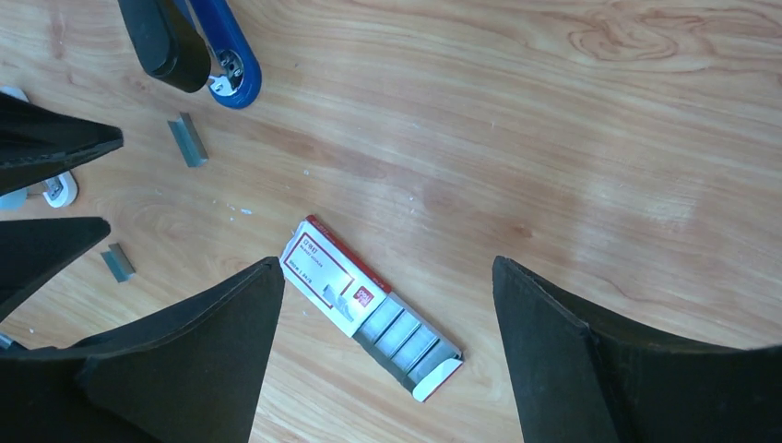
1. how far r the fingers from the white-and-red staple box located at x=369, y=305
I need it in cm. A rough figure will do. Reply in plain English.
Roughly 9 cm.
